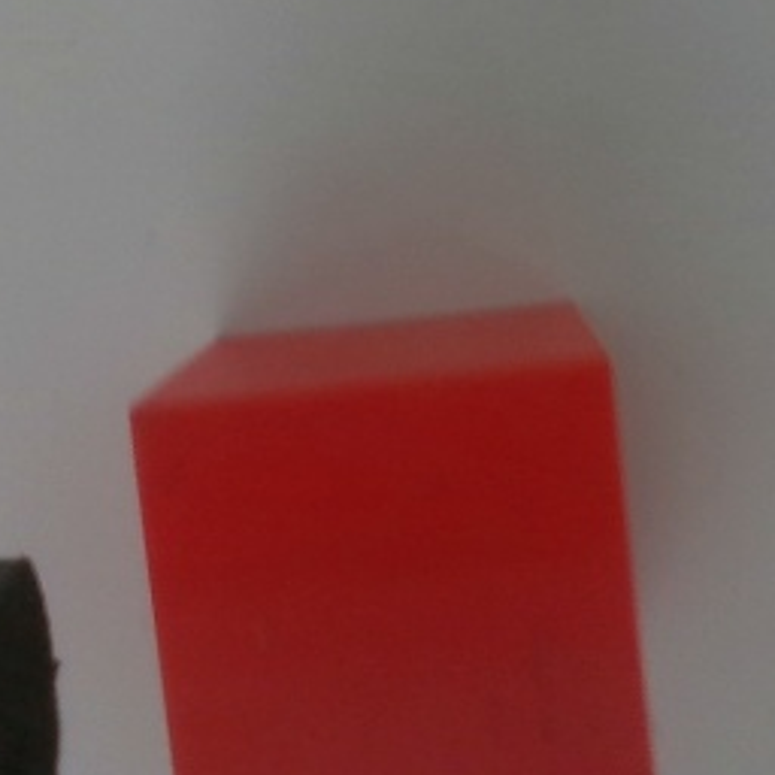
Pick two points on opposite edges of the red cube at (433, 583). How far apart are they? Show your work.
Real size: about 5.1 cm
Edges: (154, 612), (627, 563)
Size in the image = sqrt((627 - 154)^2 + (612 - 563)^2) = 476 px
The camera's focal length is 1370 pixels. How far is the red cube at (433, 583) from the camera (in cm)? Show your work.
Distance = focal length * real size / size in the image = 1370 * 5.1 / 476 = 14.7 cm
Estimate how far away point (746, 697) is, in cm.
19.1
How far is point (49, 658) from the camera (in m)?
0.119
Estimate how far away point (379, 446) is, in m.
0.144
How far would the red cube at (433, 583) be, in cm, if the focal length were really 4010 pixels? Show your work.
Distance = focal length * real size / size in the image = 4010 * 5.1 / 476 = 43.0 cm
